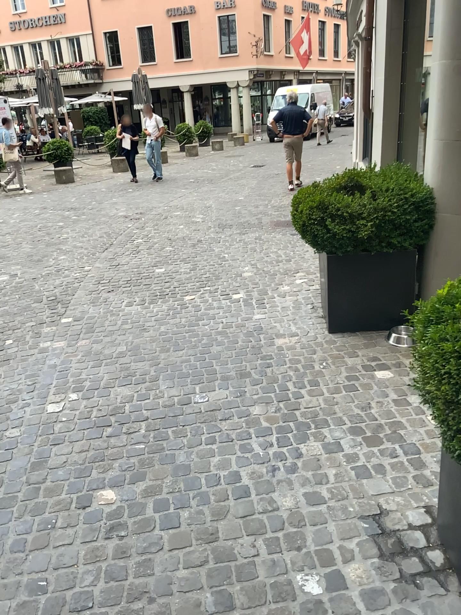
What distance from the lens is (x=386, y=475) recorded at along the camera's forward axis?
2.26m

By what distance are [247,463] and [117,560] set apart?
0.73 m

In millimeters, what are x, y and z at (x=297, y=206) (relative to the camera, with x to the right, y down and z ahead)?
(476, -656, 3568)

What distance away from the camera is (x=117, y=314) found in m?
4.51

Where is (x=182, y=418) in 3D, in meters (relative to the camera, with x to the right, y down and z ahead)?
(-0.26, 0.65, 2.85)

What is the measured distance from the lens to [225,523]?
208 centimetres

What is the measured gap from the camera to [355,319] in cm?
368

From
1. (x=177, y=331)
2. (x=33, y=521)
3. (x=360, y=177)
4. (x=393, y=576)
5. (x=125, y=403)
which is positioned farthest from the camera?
(x=177, y=331)

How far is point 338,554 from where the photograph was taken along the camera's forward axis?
188cm

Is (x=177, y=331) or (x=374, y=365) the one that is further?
(x=177, y=331)

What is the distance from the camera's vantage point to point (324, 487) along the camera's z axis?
223 centimetres

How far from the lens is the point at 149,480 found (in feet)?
7.80

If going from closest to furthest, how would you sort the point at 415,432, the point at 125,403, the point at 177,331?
the point at 415,432, the point at 125,403, the point at 177,331

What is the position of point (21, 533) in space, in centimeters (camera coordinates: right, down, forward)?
(-87, 97, 214)

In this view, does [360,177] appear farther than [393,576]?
Yes

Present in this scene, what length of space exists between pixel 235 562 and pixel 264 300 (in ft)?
9.02

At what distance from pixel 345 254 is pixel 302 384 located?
101cm

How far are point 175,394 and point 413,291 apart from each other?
1.80 meters

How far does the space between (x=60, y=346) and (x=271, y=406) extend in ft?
6.29

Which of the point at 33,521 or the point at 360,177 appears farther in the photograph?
the point at 360,177

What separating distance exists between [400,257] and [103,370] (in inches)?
86.0

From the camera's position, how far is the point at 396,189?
10.9 ft

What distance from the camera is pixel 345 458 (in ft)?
7.87
